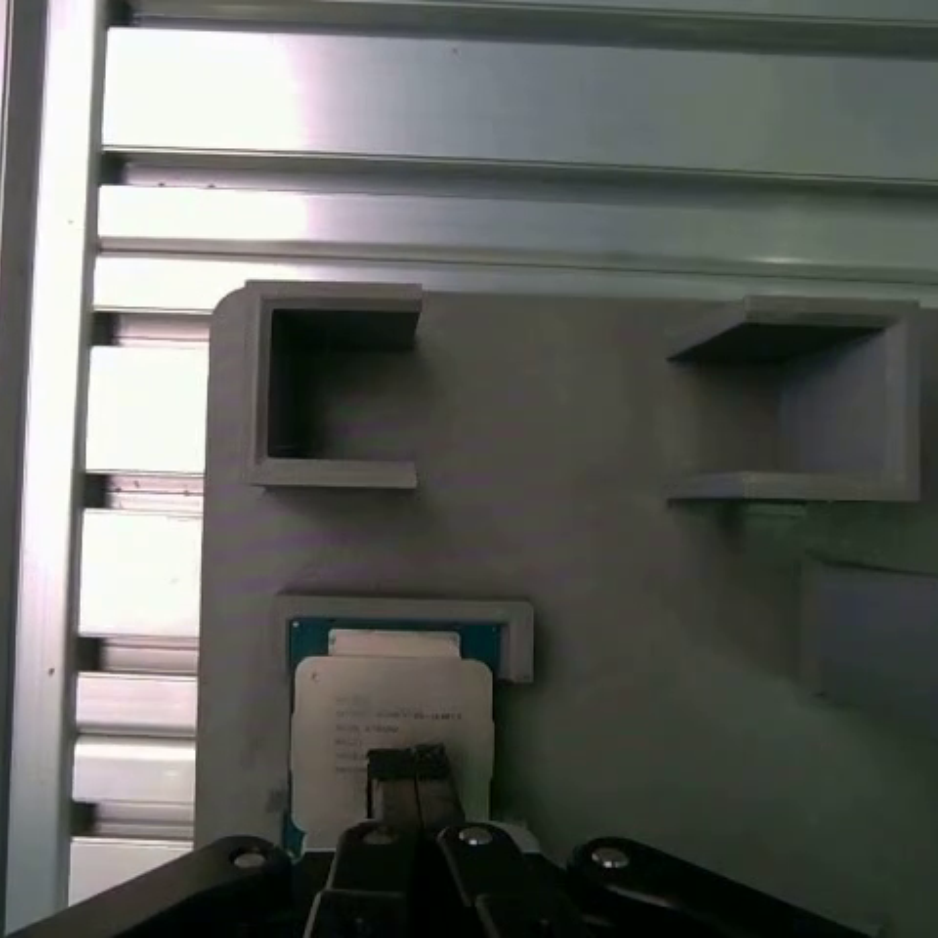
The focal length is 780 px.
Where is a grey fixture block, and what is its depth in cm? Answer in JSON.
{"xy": [821, 372], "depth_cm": 16.5}
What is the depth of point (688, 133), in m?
0.191
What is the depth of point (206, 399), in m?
0.190
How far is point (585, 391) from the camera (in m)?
0.183
